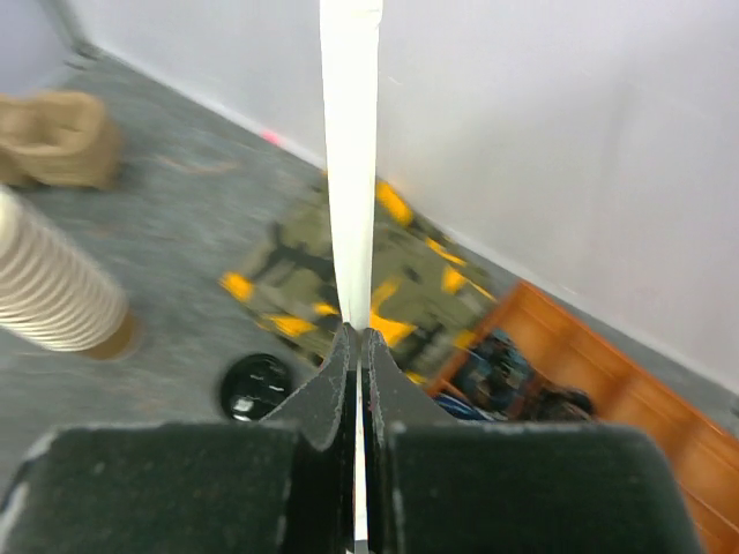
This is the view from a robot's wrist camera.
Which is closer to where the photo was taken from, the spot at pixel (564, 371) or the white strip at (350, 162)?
the white strip at (350, 162)
